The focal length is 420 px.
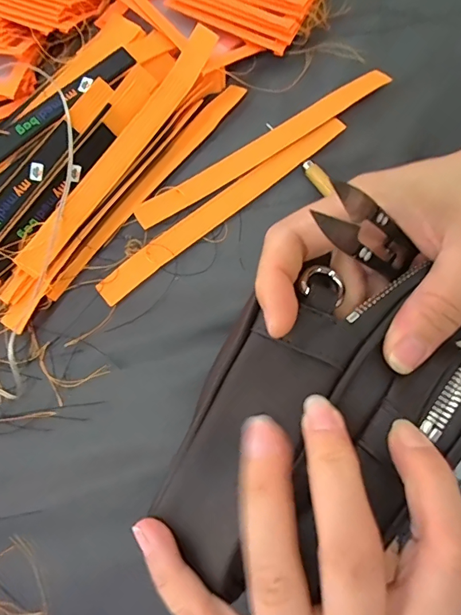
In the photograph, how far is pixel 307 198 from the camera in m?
0.325

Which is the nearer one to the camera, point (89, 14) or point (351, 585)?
point (351, 585)

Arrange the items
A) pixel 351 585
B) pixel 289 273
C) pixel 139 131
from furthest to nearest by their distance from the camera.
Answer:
pixel 139 131 → pixel 289 273 → pixel 351 585

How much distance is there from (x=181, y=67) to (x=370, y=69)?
0.494ft

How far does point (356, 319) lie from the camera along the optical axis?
0.583 feet

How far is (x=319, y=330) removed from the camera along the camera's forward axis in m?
0.175

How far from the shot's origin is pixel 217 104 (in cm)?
34.0

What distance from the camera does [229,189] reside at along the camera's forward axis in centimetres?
32.5

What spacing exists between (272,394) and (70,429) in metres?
0.184

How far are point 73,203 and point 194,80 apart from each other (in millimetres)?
132

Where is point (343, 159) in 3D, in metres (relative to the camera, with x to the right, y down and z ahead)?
(0.089, -0.118, 0.335)

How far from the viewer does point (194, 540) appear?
16.0 cm

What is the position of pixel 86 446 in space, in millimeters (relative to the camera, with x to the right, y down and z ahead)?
(-99, 95, 289)

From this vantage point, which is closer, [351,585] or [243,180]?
[351,585]

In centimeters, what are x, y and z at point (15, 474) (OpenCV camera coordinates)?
(-14.6, 11.3, 28.6)

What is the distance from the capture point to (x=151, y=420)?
0.945 ft

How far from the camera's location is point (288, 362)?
0.569ft

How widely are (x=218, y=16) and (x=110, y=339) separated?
267 mm

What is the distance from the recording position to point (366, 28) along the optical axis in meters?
0.343

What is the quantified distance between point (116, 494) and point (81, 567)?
48 millimetres

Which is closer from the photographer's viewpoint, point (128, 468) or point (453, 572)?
point (453, 572)

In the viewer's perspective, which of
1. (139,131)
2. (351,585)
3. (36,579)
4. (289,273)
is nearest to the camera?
(351,585)

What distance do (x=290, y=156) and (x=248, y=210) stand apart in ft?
0.174
